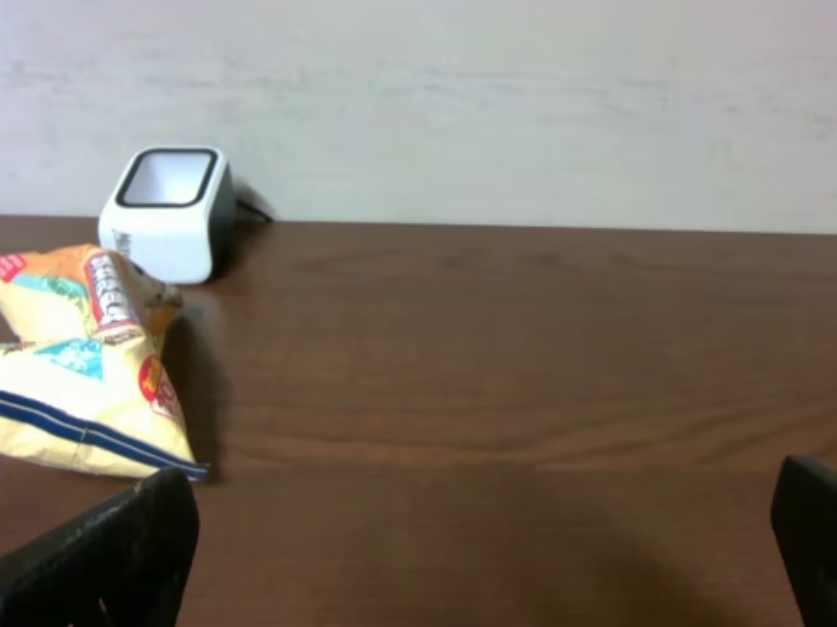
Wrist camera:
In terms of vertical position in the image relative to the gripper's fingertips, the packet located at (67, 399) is further up.
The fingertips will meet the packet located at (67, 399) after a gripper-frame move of 21 cm to the left, 9 cm down and 17 cm forward.
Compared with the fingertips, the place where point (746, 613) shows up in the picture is lower.
